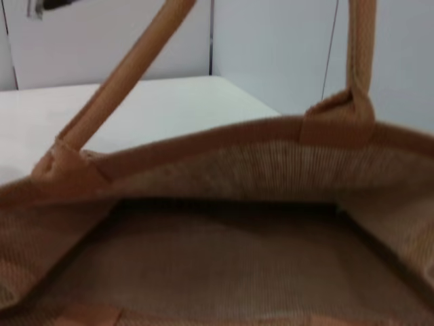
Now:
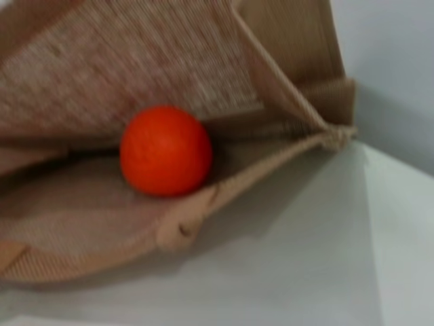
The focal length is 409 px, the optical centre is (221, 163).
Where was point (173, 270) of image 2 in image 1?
out of view
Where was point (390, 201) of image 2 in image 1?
out of view
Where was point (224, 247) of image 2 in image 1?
out of view
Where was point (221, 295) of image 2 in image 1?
out of view
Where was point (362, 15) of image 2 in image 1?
out of view
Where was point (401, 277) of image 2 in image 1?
out of view
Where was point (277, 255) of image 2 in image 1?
out of view
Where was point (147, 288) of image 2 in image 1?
out of view
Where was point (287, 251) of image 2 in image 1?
out of view
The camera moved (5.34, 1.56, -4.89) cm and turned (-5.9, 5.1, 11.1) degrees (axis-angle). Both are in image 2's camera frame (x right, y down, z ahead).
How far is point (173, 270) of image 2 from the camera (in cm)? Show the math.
Match in image 1: out of view, so can't triangulate
Depth by eye ≈ 30.9 cm
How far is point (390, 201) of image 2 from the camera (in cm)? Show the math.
Match in image 1: out of view, so can't triangulate
Depth by eye ≈ 31.0 cm
